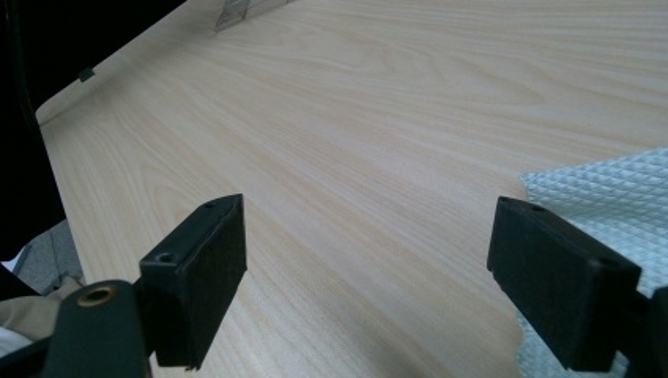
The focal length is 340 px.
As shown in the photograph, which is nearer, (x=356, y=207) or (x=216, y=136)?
(x=356, y=207)

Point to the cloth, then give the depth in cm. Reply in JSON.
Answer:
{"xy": [607, 196], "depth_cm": 11.0}

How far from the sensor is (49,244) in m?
1.475

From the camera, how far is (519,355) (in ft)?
0.339

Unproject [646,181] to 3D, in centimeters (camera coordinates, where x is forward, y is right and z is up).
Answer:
(10.2, 9.4, 0.2)

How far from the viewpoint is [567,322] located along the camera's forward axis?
6.6 cm

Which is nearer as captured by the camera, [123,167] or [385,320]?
[385,320]

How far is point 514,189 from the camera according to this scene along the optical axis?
14.7 cm

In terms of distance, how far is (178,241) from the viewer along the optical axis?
0.070 meters

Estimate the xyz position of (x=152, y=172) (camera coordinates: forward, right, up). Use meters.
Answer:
(0.266, -0.142, 0.013)

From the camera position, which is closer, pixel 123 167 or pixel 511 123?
pixel 511 123

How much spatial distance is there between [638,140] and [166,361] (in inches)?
7.18

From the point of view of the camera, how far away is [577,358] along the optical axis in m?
0.065

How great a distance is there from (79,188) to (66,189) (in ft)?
0.062

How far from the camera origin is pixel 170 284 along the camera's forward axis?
0.062 metres

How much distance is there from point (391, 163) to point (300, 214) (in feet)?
0.183

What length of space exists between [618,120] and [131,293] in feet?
0.622

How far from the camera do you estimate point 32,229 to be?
3.810 ft
